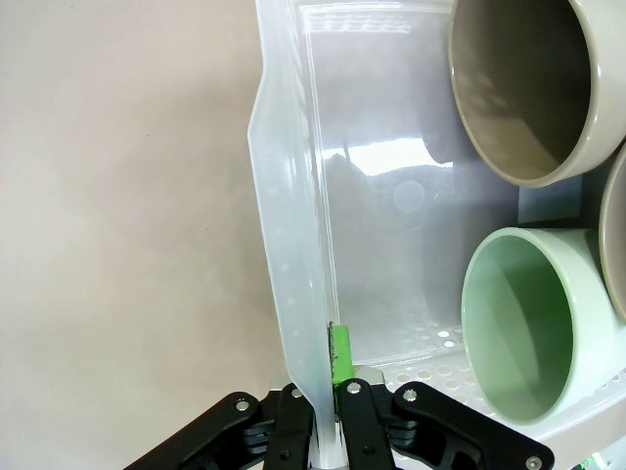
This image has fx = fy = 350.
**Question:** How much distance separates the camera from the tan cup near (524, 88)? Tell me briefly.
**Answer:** 136 mm.

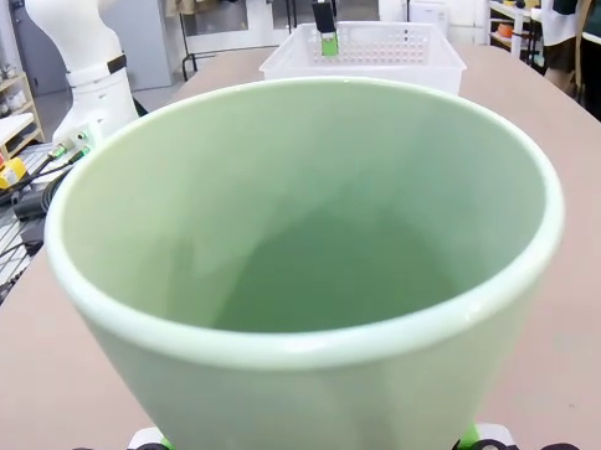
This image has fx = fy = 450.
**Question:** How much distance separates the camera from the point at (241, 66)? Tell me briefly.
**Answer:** 762 mm.

